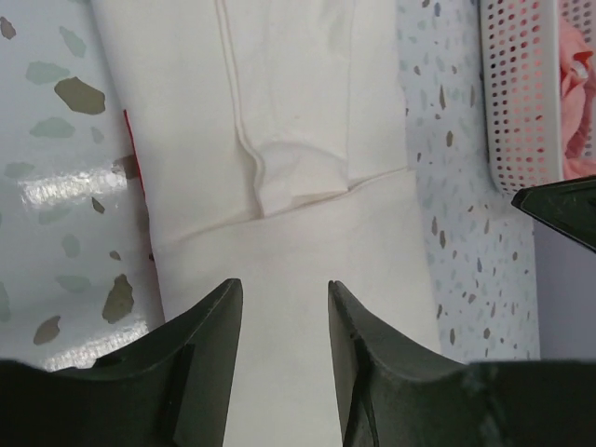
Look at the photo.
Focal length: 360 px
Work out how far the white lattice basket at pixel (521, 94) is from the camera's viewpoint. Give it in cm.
That's 40.9 centimetres.
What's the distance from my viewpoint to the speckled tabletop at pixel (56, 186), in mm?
Close to 167 millimetres.
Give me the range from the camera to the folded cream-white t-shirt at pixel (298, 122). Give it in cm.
Maybe 26.1 centimetres.
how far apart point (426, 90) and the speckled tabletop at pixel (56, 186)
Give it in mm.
I'd say 336 millimetres.
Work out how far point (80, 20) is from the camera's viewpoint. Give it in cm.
About 17.1 centimetres from the camera.
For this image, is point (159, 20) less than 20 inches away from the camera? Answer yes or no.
yes
